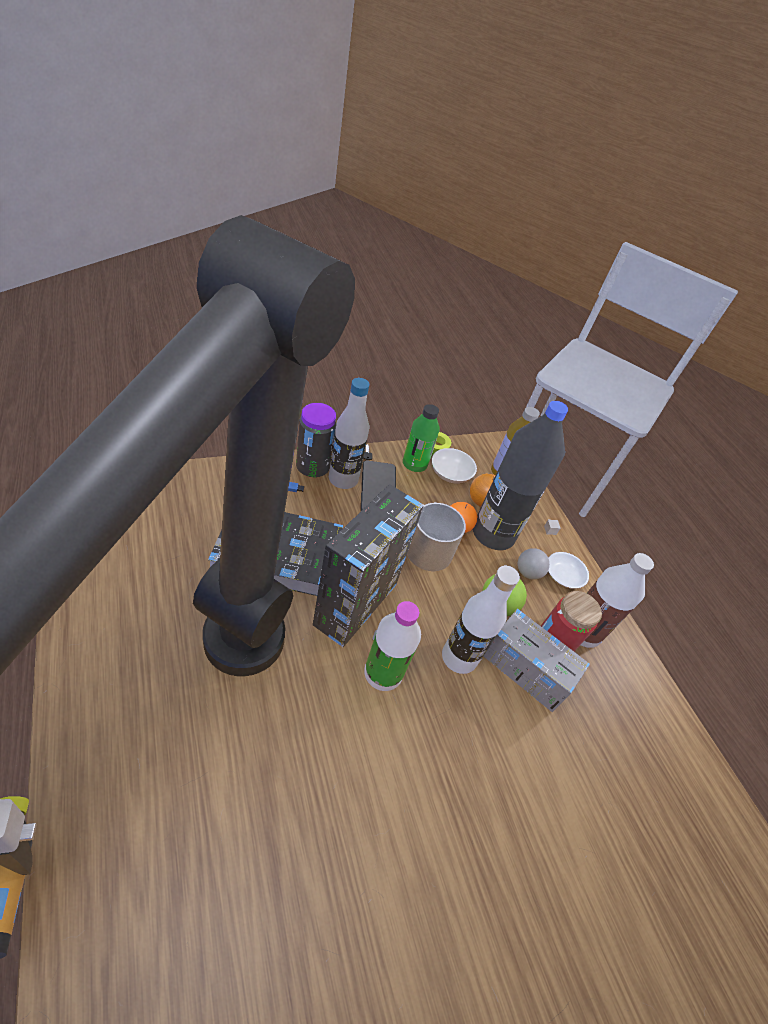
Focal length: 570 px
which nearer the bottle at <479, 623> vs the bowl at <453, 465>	The bottle.
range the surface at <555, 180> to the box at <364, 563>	333 cm.
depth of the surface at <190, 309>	278 cm.
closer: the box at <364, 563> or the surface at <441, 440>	The box at <364, 563>.
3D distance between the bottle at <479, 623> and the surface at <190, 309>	253 cm.
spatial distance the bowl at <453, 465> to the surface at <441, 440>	7 cm.
